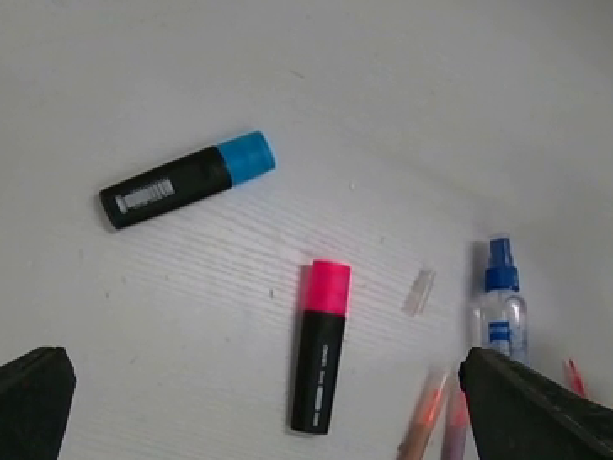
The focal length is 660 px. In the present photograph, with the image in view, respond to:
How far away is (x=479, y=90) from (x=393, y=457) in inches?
11.04

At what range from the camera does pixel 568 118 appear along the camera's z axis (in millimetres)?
550

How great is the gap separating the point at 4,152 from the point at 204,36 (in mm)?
143

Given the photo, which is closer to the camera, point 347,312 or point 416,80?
point 347,312

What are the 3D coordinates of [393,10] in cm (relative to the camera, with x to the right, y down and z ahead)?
(6.3, -15.7, 49.3)

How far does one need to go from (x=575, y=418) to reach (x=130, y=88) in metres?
0.348

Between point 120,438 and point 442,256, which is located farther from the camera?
point 442,256

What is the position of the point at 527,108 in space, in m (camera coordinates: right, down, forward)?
(0.174, -0.095, 0.532)

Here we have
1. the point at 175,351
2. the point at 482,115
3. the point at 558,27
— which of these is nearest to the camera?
the point at 175,351

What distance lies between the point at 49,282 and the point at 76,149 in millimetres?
77

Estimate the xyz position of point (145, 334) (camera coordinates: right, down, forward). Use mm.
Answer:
(-91, 59, 365)

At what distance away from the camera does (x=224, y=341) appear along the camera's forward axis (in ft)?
1.259

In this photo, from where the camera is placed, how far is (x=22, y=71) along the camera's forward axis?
369 mm

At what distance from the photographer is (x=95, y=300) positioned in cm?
35.8

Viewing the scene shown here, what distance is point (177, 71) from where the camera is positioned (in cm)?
40.9

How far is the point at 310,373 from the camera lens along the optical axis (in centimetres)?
38.8

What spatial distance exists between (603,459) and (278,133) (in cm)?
36.2

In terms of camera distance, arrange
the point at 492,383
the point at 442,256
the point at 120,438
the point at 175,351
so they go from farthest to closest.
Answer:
the point at 442,256
the point at 175,351
the point at 120,438
the point at 492,383

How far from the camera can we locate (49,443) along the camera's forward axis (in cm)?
13.3

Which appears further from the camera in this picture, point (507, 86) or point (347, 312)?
point (507, 86)

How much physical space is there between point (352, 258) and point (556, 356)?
18.3cm

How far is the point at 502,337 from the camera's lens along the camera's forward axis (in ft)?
1.440

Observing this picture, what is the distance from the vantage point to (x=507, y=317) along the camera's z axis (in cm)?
44.3
